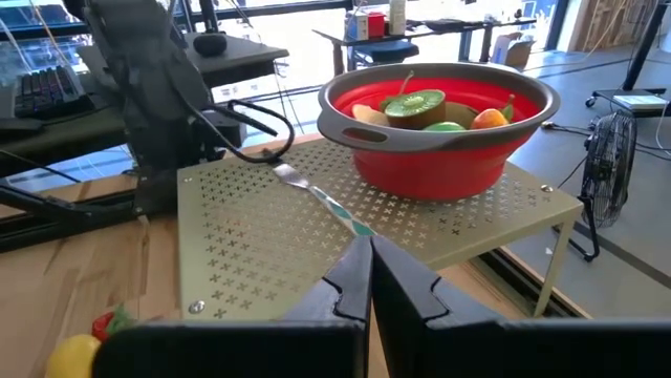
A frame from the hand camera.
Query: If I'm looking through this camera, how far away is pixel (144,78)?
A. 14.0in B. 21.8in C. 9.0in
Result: A
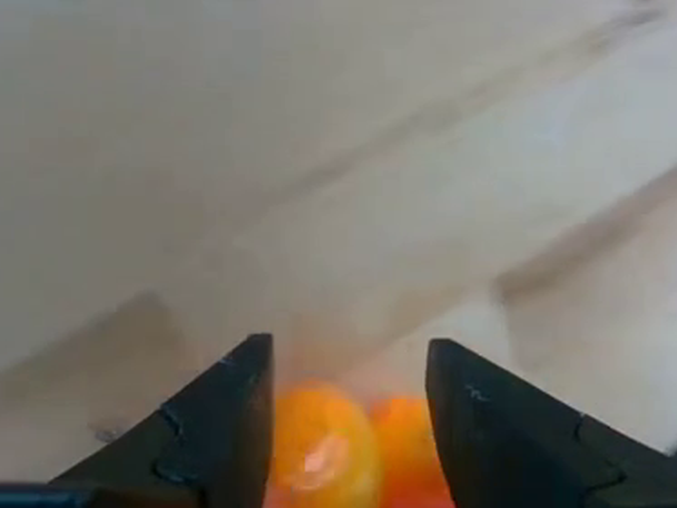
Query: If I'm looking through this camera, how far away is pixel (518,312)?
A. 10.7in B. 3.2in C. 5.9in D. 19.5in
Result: C
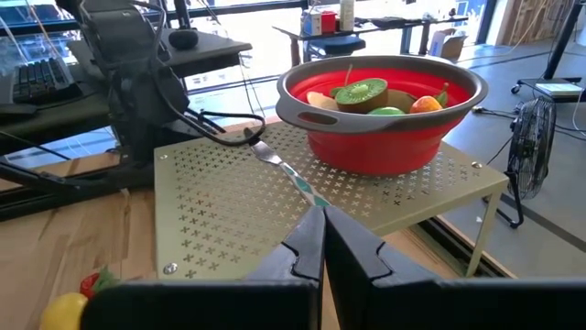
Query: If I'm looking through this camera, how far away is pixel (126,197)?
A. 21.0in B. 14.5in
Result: A
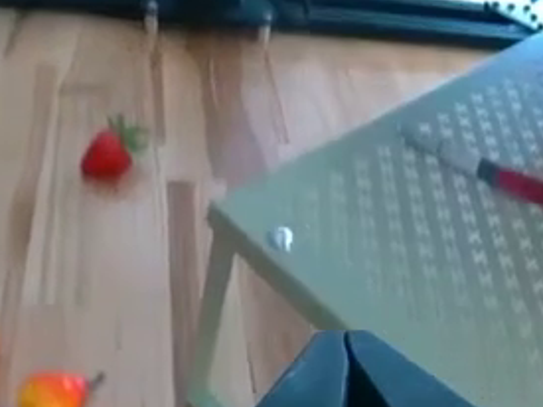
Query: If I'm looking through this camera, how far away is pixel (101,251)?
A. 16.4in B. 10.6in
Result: A
